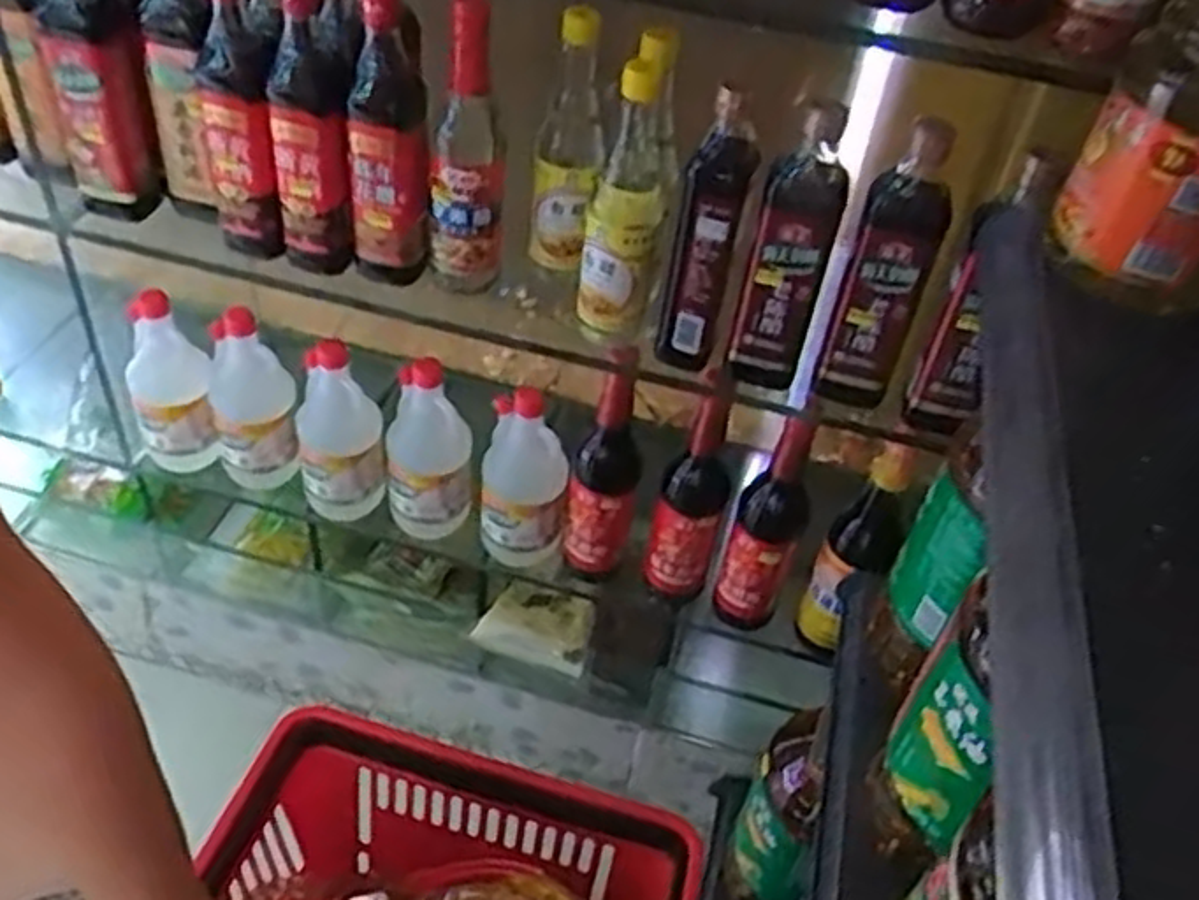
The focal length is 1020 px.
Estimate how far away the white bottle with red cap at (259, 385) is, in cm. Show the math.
Edges: (248, 307), (252, 490)
Physical size: about 20.2 cm
Size in the image = sqrt((252 - 248)^2 + (490 - 307)^2) = 183 px
Depth = focal length * physical size / size in the image = 1020 * 20.2 / 183 = 112.6 cm
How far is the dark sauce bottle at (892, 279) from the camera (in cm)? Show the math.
Edges: (936, 117), (851, 404)
Physical size: about 24.3 cm
Size in the image = sqrt((936 - 851)^2 + (404 - 117)^2) = 299 px
Depth = focal length * physical size / size in the image = 1020 * 24.3 / 299 = 82.9 cm
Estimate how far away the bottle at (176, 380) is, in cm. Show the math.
Edges: (159, 289), (176, 473)
Physical size: about 20.6 cm
Size in the image = sqrt((176 - 159)^2 + (473 - 289)^2) = 185 px
Depth = focal length * physical size / size in the image = 1020 * 20.6 / 185 = 113.6 cm
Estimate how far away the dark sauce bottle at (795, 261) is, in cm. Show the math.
Edges: (833, 101), (749, 383)
Physical size: about 24.2 cm
Size in the image = sqrt((833 - 749)^2 + (383 - 101)^2) = 294 px
Depth = focal length * physical size / size in the image = 1020 * 24.2 / 294 = 84.0 cm
